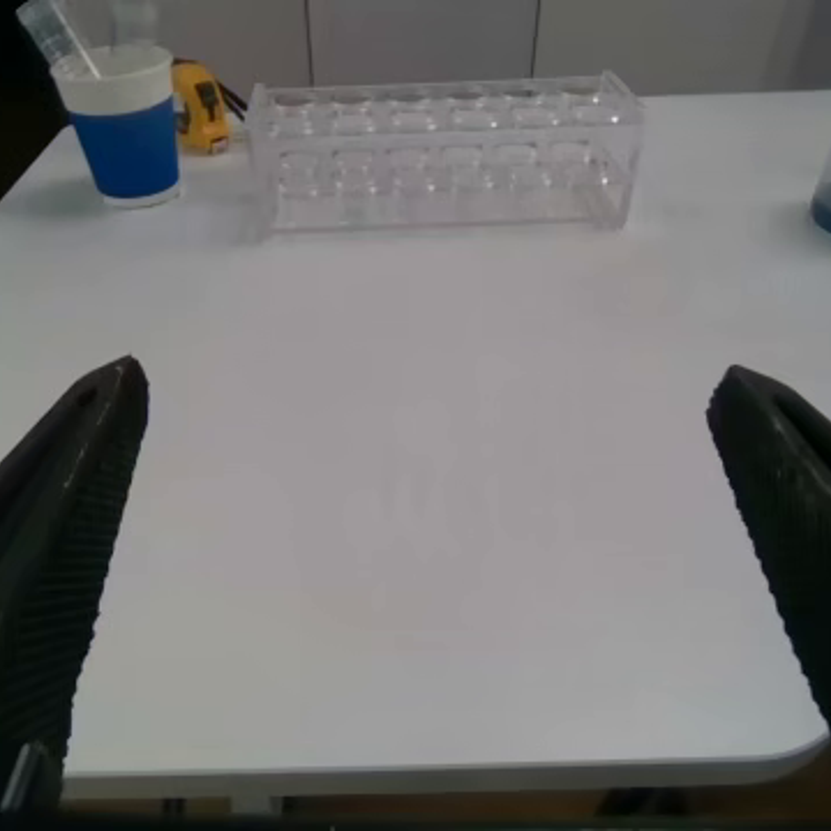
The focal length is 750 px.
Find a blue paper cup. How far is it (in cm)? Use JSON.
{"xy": [118, 105], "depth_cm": 47.4}
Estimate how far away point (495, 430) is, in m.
0.335
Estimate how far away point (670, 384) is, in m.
0.355
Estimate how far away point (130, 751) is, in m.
0.229
